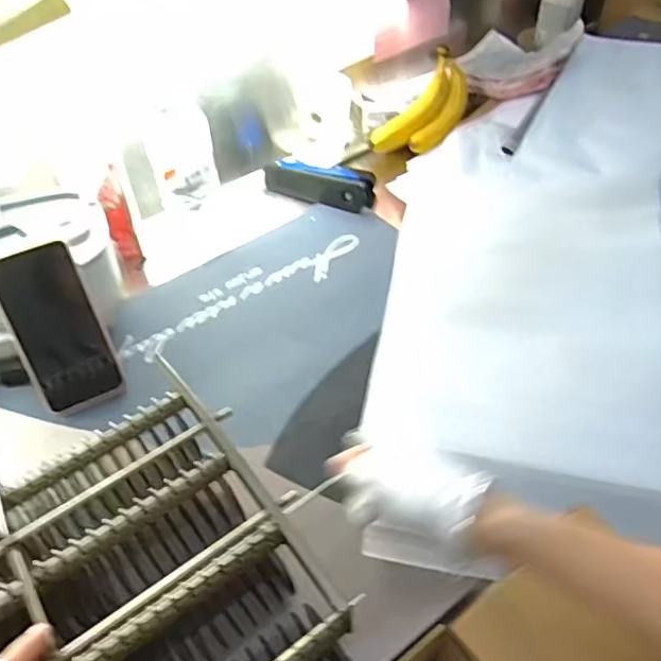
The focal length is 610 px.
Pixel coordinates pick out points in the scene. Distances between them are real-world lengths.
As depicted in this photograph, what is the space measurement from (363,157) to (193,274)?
0.315 meters

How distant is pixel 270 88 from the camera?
2.768 feet

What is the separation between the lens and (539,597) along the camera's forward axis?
15.19 inches

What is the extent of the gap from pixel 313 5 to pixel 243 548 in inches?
26.38

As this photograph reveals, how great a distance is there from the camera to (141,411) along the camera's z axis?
0.503 metres

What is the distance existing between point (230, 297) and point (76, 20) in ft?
1.065

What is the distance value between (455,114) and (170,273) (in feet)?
1.554

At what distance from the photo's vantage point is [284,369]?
0.630 m

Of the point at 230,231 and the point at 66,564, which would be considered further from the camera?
the point at 230,231

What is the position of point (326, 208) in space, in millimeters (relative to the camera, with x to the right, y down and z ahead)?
(-6, -164, 821)

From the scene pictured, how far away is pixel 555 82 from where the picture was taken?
2.807 ft

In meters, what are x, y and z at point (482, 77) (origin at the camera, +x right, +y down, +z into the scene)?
(0.227, -0.378, 0.913)

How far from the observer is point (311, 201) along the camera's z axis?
33.11 inches

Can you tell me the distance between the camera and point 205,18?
70.4 centimetres

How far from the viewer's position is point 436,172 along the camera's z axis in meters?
0.848

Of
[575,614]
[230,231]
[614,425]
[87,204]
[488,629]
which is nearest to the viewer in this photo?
[575,614]

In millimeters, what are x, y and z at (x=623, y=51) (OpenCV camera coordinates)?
(403, -384, 839)

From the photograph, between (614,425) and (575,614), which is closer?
(575,614)

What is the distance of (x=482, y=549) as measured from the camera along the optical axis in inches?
14.94

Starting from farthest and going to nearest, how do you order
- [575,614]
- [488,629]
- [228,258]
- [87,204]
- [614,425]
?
[228,258], [87,204], [614,425], [488,629], [575,614]

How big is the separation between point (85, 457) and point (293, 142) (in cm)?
60.3

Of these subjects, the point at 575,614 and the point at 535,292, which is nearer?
the point at 575,614

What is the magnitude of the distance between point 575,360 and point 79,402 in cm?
50.7
